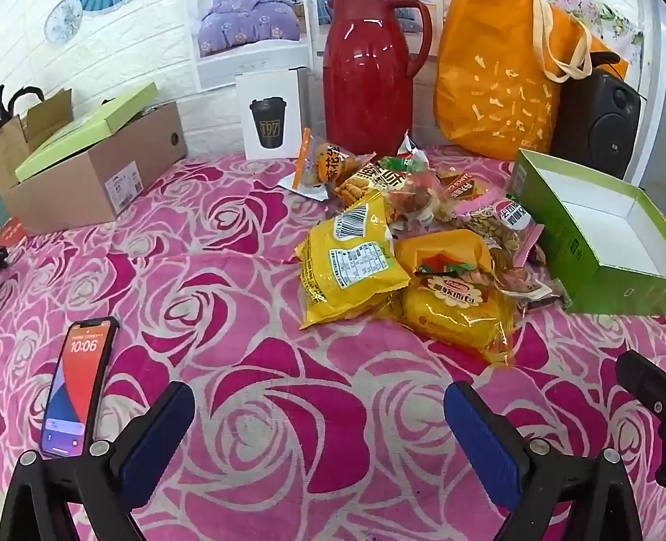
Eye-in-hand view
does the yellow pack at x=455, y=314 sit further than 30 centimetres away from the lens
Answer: No.
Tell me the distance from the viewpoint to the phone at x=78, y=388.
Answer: The range from the camera to the phone at x=78, y=388 is 17.3 centimetres.
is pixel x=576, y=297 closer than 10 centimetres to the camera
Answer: No.
